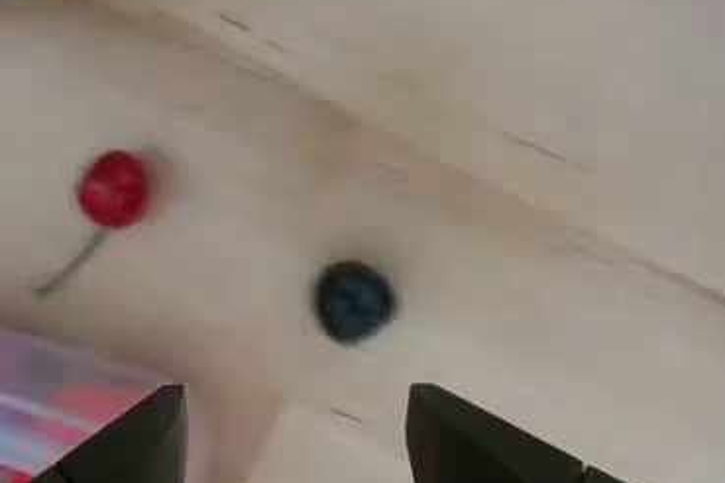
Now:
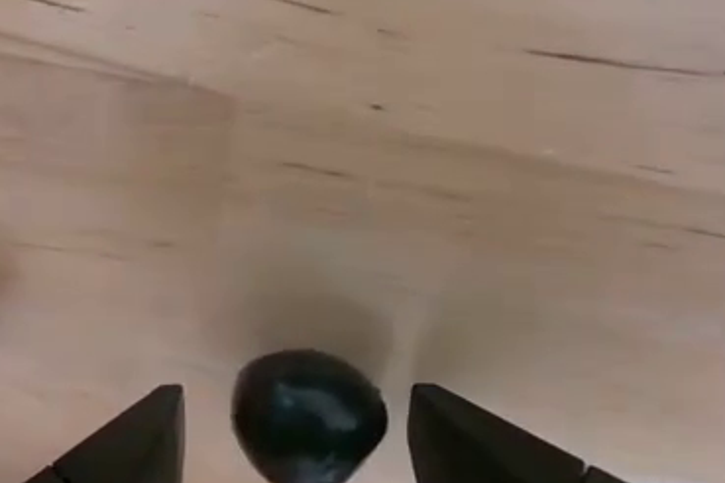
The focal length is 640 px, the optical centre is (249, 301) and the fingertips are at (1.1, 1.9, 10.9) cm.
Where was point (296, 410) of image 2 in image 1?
[347, 291]
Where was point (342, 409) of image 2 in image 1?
[372, 295]
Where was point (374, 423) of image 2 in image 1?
[389, 305]
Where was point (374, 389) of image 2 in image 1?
[390, 288]
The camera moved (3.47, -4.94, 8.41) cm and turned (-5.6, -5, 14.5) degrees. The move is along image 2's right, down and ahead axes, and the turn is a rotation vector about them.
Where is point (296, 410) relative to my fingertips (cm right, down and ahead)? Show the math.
In image 1: (347, 291)
Lens distortion: small
Without the rotation = (347, 291) rotated by (5.6, 5, -14.5) degrees = (392, 196)
Parallax in y = 196 - 410 = -214 px
Pixels from centre = 196 - 301 = -105 px
Depth = (focal length × move down - pixels from centre × move ahead) / parallax = (640 × (-4.94) - (-105) × 8.41) / (-214) = (-3161.6 - (-883.05)) / (-214) = -2278.55 / (-214) = 10.6 cm
Right of the camera = (x - centre x) × depth / focal length = (296 - 249) × 10.6 / 640 = 0.8 cm
Down from the camera = (y - centre y) × depth / focal length = (410 - 301) × 10.6 / 640 = 1.8 cm
Offset = (right, down, depth) - fingertips = (0.8, 1.8, 10.6) - (1.1, 1.9, 10.9) = (-0.3, -0.1, -0.3) cm
Is that point where the fingertips would close? yes
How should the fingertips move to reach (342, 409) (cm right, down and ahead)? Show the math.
In image 1: (372, 295)
Lens distortion: small
Without the rotation = (372, 295) rotated by (5.6, 5, -14.5) degrees = (418, 193)
Parallax in y = 193 - 409 = -216 px
Pixels from centre = 193 - 301 = -108 px
Depth = (focal length × move down - pixels from centre × move ahead) / parallax = (640 × (-4.94) - (-108) × 8.41) / (-216) = (-3161.6 - (-908.28)) / (-216) = -2253.32 / (-216) = 10.4 cm
Right of the camera = (x - centre x) × depth / focal length = (342 - 249) × 10.4 / 640 = 1.5 cm
Down from the camera = (y - centre y) × depth / focal length = (409 - 301) × 10.4 / 640 = 1.8 cm
Offset = (right, down, depth) - fingertips = (1.5, 1.8, 10.4) - (1.1, 1.9, 10.9) = (0.4, -0.1, -0.5) cm
Is that point where the fingertips would close? yes
